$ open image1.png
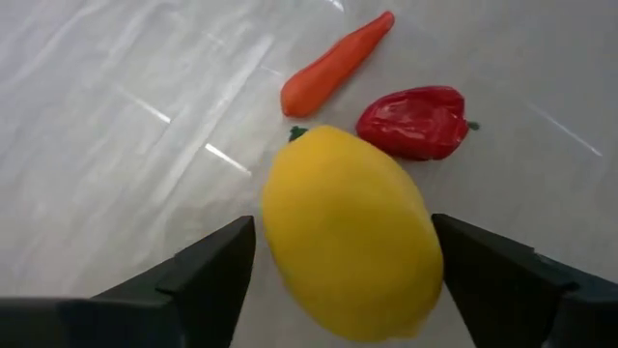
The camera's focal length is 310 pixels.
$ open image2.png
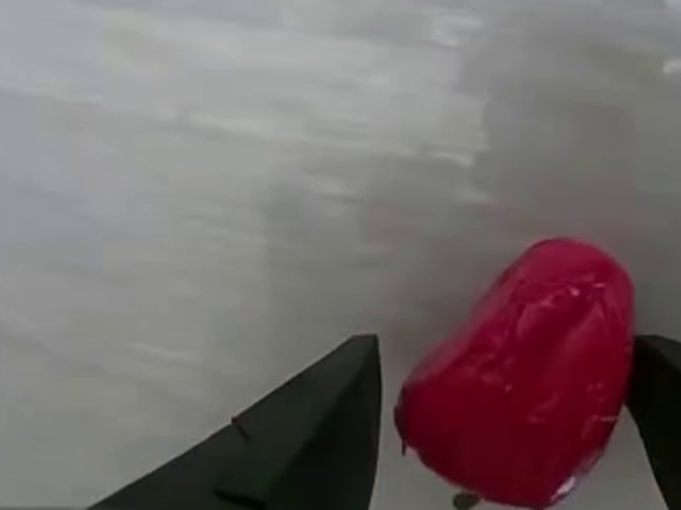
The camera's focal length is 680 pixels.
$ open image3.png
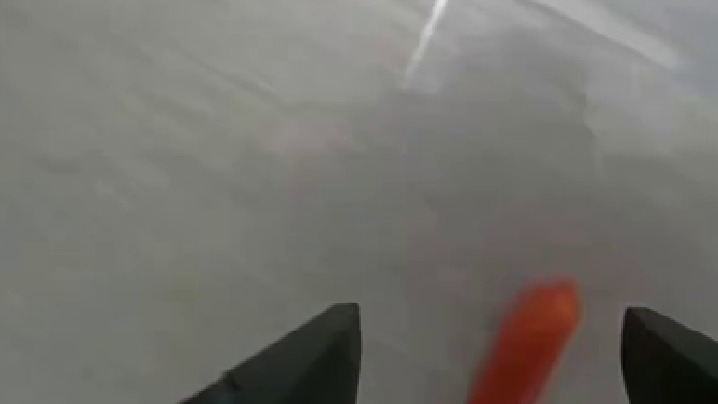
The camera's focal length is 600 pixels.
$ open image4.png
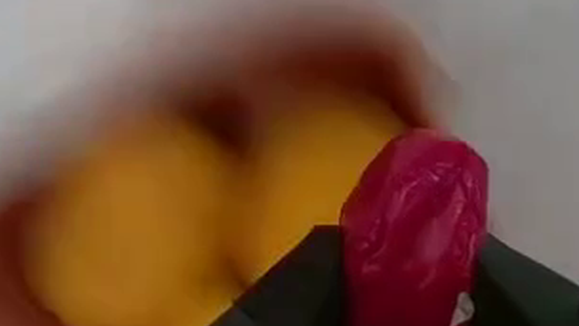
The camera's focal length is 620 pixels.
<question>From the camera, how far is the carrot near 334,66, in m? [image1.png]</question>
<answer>0.11</answer>
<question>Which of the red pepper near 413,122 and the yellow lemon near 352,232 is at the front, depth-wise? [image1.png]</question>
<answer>yellow lemon</answer>
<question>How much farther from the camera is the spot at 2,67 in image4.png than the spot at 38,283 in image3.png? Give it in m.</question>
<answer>0.04</answer>
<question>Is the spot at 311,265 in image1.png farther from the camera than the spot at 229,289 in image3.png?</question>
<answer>nope</answer>
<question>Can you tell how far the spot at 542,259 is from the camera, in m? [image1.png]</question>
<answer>0.07</answer>
